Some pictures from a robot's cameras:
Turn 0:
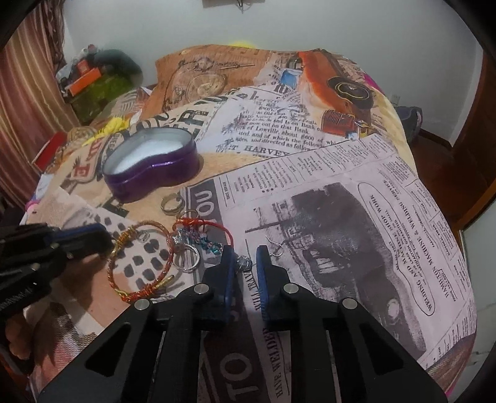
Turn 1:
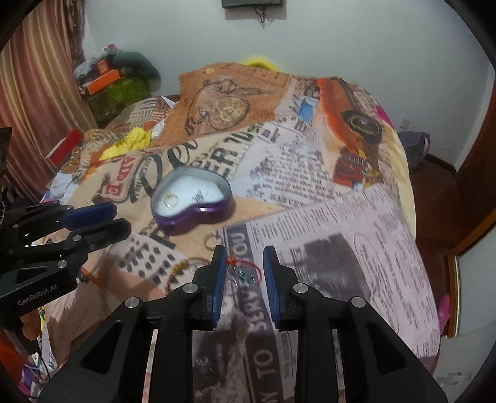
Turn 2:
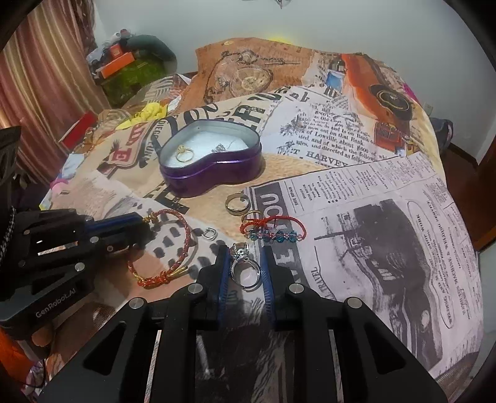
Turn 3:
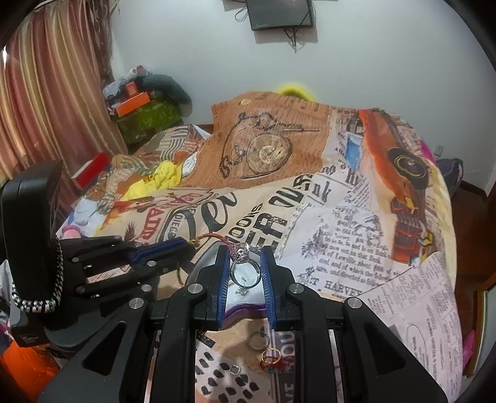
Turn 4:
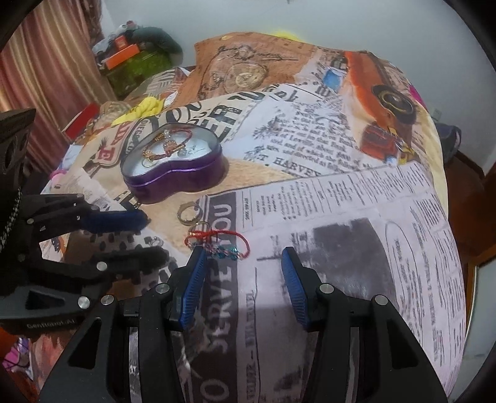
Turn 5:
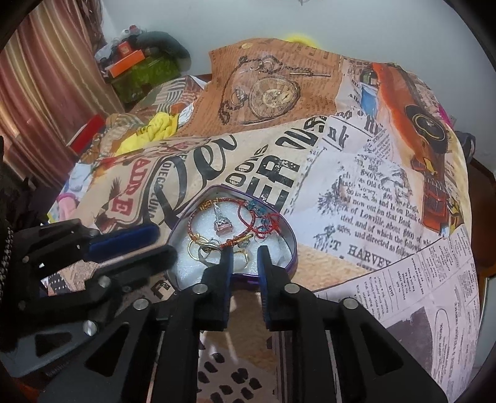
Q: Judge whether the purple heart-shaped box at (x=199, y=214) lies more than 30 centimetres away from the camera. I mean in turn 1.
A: no
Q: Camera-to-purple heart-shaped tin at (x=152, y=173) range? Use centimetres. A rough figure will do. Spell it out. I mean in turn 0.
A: sixteen centimetres
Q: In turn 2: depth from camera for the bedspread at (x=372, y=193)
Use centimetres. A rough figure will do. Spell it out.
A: fifteen centimetres
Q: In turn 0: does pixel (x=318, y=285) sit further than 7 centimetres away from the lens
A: yes
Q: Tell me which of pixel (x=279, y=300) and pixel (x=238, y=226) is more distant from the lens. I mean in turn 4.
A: pixel (x=238, y=226)
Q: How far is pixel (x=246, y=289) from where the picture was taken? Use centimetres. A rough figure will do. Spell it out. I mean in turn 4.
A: twelve centimetres
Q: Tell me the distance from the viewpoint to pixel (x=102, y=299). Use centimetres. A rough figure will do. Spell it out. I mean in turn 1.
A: fifteen centimetres
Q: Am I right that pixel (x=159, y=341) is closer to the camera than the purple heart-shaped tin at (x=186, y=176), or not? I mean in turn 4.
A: yes
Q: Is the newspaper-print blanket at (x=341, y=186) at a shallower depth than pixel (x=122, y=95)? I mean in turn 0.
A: yes
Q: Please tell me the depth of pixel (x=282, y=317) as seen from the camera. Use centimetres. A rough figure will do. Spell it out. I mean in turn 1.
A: seven centimetres
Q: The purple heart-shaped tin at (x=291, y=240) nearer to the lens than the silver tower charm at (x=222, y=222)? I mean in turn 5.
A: yes
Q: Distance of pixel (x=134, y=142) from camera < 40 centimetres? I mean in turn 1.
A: no
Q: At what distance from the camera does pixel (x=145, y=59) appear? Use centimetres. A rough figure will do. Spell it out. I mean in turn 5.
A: ninety-nine centimetres
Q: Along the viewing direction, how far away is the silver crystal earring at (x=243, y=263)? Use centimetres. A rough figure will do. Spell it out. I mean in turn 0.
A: twelve centimetres
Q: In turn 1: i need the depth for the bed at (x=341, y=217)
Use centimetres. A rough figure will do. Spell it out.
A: twenty-two centimetres
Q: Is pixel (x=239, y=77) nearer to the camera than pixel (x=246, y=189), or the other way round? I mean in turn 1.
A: pixel (x=246, y=189)
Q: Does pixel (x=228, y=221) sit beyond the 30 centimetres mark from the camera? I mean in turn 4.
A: no
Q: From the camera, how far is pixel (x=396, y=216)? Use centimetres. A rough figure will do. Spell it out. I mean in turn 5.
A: fifteen centimetres
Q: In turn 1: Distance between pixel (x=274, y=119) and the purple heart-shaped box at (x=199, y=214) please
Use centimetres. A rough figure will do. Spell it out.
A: thirty-four centimetres
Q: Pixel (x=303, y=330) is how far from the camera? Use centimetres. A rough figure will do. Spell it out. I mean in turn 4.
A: nine centimetres
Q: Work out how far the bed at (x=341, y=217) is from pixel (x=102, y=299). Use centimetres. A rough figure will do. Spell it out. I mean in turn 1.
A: thirty centimetres
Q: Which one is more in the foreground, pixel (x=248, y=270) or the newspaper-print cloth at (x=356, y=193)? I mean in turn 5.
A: pixel (x=248, y=270)
